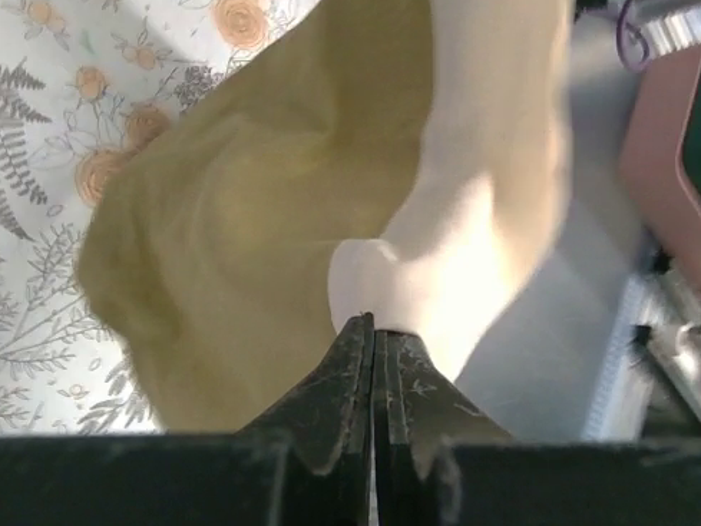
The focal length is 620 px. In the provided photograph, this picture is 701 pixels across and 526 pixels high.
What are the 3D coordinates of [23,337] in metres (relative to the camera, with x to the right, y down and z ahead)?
(-0.174, 0.040, 0.341)

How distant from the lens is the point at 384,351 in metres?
0.11

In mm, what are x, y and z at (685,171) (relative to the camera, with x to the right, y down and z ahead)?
(391, -107, 688)

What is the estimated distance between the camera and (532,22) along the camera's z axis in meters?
0.21

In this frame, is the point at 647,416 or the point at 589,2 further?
the point at 647,416

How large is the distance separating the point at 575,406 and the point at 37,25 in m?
0.62

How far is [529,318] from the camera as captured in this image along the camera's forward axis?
0.63 m

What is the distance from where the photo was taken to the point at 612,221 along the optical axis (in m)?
0.75

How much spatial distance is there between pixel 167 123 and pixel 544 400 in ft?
1.56

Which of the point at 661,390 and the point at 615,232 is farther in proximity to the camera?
the point at 661,390

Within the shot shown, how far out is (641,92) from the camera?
2.589ft

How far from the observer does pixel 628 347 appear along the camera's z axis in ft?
2.54

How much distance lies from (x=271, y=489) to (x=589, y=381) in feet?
2.45

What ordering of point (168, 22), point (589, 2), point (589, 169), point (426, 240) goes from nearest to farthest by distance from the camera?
1. point (426, 240)
2. point (168, 22)
3. point (589, 2)
4. point (589, 169)

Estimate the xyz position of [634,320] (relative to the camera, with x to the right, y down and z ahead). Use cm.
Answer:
(37.4, 7.5, 78.6)

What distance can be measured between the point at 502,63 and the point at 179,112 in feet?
0.81

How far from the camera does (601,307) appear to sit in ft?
2.40

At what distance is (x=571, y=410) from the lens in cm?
68.2

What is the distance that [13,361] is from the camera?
1.107 feet

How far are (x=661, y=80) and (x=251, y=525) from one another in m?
0.88

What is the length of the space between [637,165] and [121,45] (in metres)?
0.61

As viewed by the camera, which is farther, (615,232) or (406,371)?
(615,232)

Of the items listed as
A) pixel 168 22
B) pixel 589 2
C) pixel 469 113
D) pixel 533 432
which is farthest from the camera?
pixel 533 432
